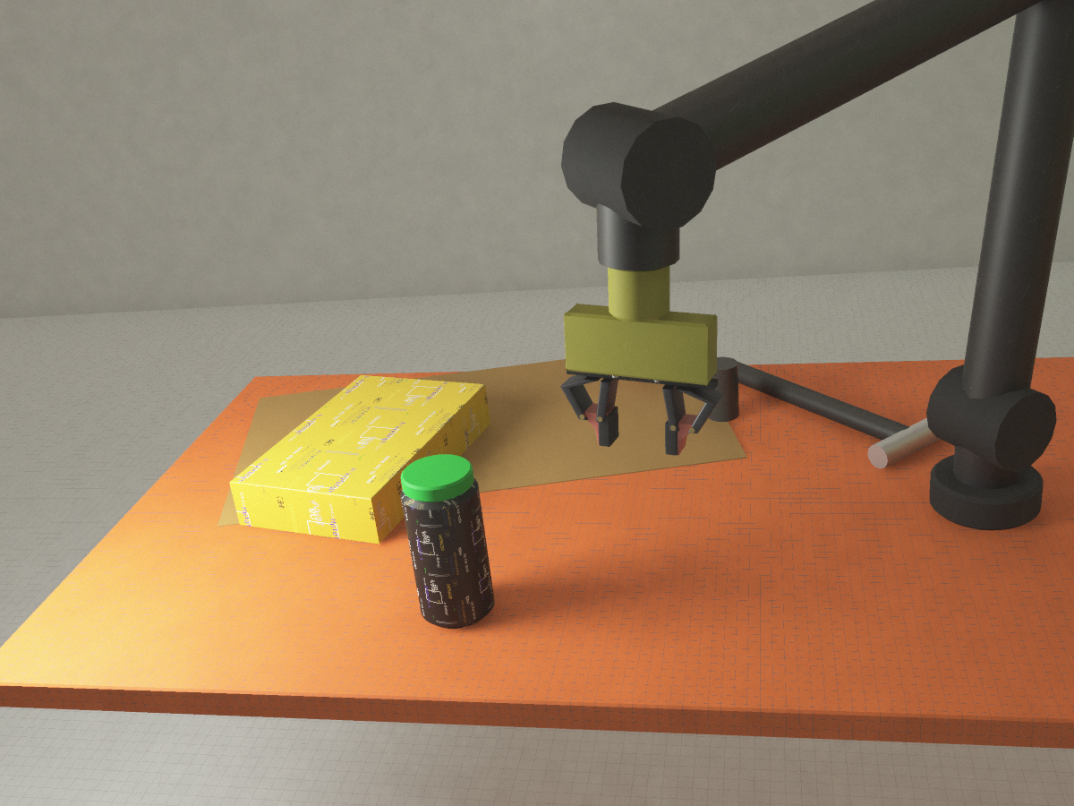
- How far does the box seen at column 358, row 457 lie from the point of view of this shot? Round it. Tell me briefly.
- The box seen at column 358, row 457 is at a depth of 1.3 m.
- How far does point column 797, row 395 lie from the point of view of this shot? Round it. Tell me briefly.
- Point column 797, row 395 is at a depth of 1.4 m.
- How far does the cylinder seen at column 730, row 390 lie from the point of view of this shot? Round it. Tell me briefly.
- The cylinder seen at column 730, row 390 is at a depth of 1.4 m.
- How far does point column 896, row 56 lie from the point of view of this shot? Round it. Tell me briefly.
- Point column 896, row 56 is at a depth of 0.9 m.
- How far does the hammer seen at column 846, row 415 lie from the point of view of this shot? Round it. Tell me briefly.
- The hammer seen at column 846, row 415 is at a depth of 1.3 m.
